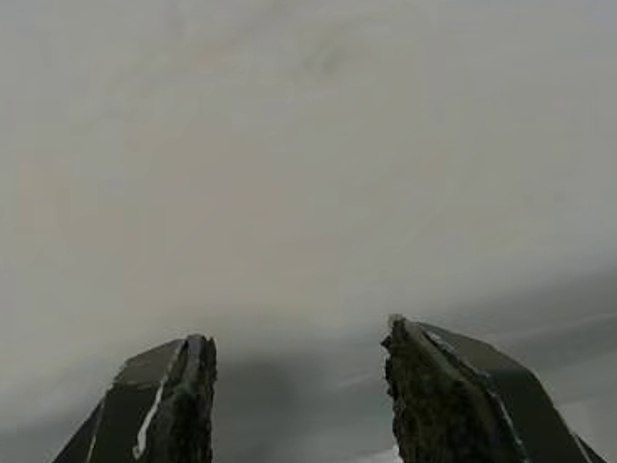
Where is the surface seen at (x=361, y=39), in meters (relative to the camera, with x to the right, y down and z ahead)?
(0.019, -0.072, 0.265)

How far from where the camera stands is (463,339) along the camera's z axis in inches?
3.66

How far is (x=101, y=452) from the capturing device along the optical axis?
0.225ft

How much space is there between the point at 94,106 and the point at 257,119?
0.216 feet

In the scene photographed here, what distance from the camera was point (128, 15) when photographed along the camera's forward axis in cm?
27.7

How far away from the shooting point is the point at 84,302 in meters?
0.245

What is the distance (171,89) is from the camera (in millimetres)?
266

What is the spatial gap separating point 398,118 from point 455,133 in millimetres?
21

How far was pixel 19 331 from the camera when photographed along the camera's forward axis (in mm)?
244

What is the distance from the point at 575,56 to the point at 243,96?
0.120 metres

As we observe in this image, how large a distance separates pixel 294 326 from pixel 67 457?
171mm

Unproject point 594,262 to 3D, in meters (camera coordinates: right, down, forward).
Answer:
(0.096, 0.011, 0.242)

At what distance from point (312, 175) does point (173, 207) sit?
5.3 centimetres

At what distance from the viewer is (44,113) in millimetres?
267

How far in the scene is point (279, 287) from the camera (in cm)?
24.2

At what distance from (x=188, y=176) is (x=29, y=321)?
8.1 centimetres

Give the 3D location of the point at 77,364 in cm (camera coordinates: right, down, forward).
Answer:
(-8.4, 4.9, 23.9)

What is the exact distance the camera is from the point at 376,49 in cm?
26.4
